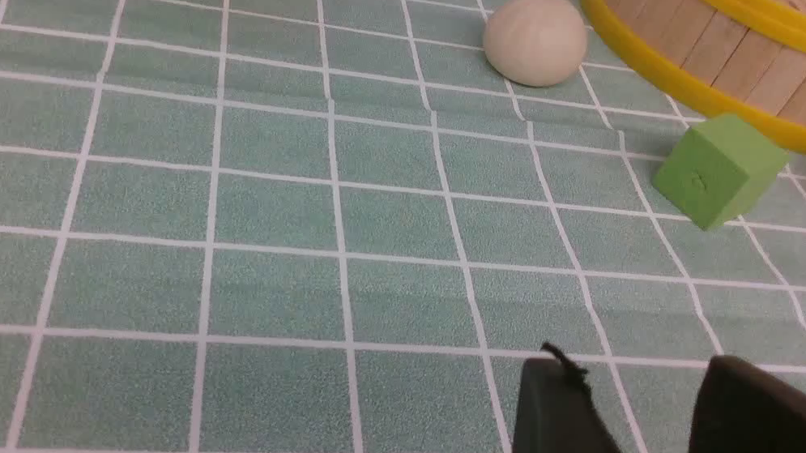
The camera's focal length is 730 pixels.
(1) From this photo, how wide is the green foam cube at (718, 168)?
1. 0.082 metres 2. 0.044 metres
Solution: 2. 0.044 metres
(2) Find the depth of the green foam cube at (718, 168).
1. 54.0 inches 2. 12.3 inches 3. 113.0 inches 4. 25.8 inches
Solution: 2. 12.3 inches
